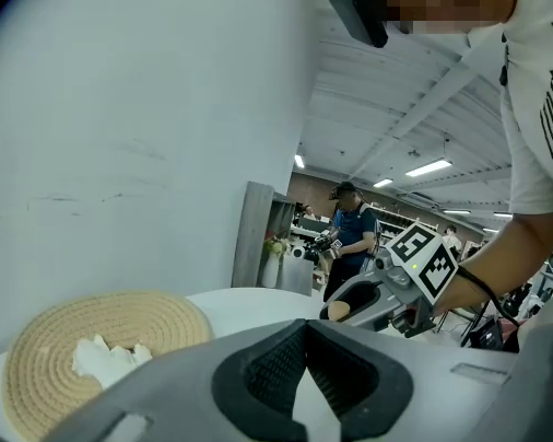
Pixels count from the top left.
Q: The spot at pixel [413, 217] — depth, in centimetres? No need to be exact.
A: Roughly 393 centimetres from the viewpoint.
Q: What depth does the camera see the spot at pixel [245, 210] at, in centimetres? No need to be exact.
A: It's roughly 83 centimetres from the lens.
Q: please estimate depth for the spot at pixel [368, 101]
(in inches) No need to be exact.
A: About 74 inches from the camera.
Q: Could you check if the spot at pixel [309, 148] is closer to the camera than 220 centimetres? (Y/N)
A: N
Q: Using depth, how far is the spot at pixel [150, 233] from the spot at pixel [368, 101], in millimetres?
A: Close to 2787 millimetres.
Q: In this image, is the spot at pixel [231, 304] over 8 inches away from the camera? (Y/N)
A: Y
